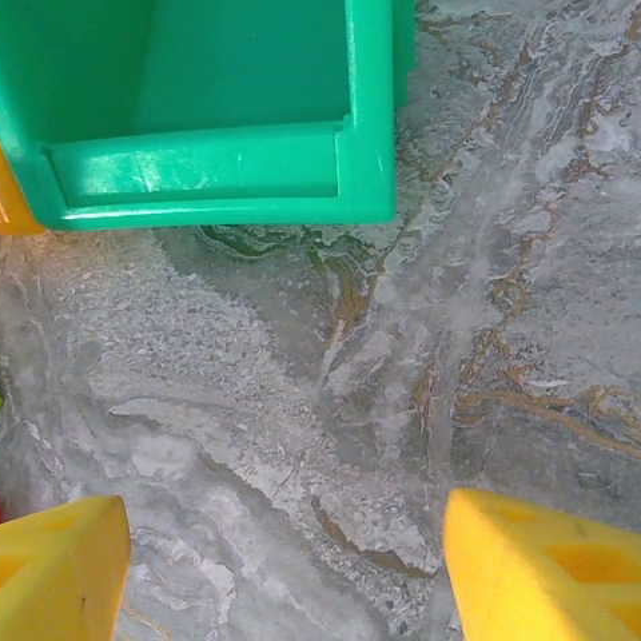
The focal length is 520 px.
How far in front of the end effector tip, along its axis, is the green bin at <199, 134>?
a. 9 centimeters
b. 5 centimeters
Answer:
a
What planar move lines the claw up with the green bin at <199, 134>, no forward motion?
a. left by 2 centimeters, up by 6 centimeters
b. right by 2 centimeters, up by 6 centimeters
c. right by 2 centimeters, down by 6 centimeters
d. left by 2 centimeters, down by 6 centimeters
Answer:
a
